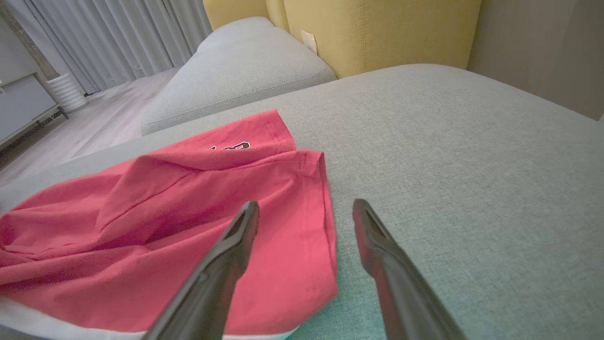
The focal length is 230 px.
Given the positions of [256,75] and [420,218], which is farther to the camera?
[256,75]

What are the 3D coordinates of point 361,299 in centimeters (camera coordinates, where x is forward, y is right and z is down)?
(13.9, 3.5, 6.6)

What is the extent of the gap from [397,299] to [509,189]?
0.547 ft

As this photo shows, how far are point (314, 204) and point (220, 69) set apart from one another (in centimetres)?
68.5

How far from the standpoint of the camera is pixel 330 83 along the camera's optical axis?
1.329ft

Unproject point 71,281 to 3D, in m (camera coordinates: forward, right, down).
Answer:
(0.137, -0.143, 0.057)

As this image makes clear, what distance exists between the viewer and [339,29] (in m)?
0.560

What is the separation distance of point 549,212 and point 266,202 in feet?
0.644

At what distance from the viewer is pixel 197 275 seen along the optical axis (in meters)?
0.069

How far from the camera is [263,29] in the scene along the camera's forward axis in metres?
1.241

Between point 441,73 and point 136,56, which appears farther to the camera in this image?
point 136,56

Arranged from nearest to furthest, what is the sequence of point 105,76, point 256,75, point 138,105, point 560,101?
point 560,101 → point 256,75 → point 138,105 → point 105,76

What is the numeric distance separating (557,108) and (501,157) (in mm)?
141

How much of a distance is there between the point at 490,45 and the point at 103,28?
4043 mm

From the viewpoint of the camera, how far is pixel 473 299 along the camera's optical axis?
0.128m

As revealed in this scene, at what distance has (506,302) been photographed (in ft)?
0.407

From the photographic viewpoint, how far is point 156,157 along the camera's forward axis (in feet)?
0.547

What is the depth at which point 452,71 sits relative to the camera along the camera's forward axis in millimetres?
371

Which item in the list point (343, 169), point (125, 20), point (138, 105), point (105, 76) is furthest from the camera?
point (105, 76)

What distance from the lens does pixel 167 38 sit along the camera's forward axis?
2970mm

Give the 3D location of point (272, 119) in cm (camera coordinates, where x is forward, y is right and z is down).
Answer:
(22.8, -2.9, -6.8)

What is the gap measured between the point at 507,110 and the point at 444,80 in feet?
0.367
